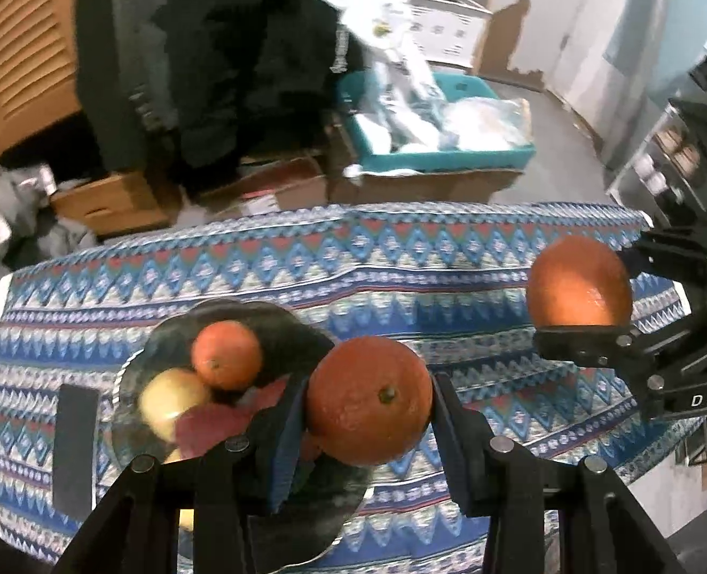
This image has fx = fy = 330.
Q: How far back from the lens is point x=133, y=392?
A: 9.5in
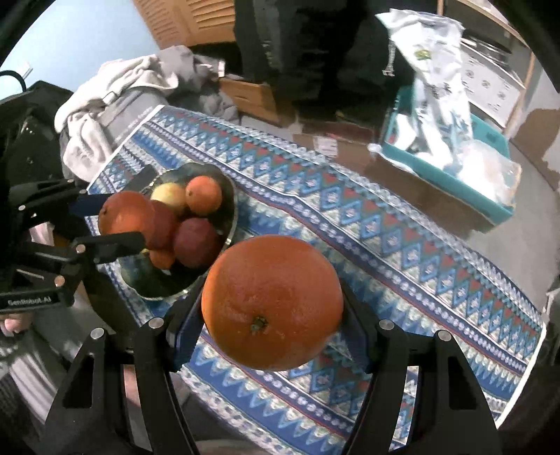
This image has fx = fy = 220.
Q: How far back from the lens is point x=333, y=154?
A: 25.3in
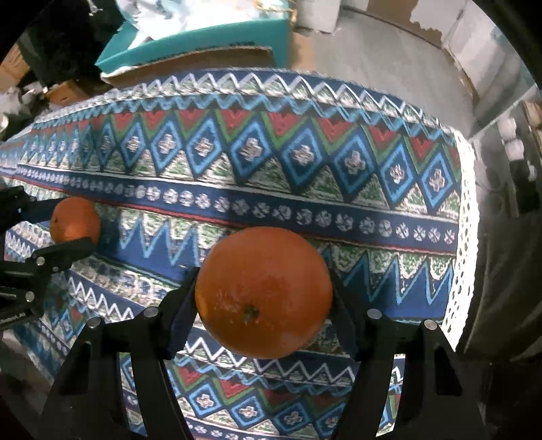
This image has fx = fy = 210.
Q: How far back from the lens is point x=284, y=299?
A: 2.9in
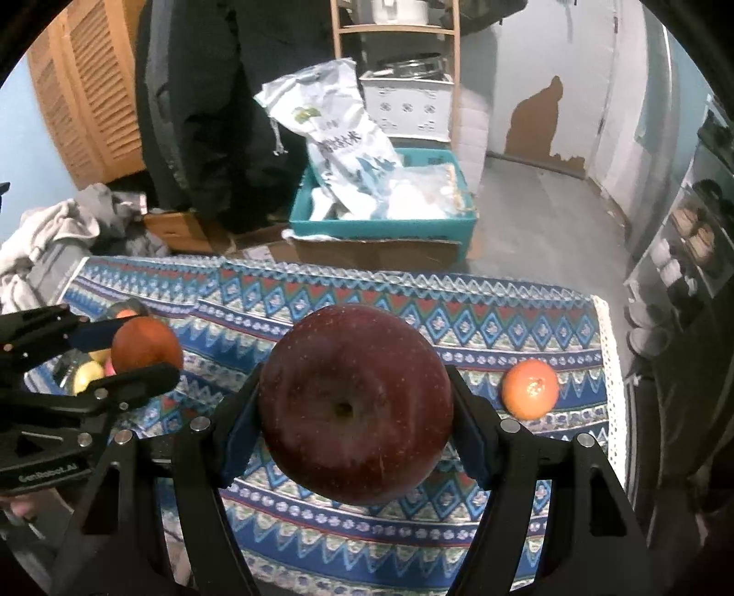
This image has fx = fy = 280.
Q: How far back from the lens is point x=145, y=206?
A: 33.7in
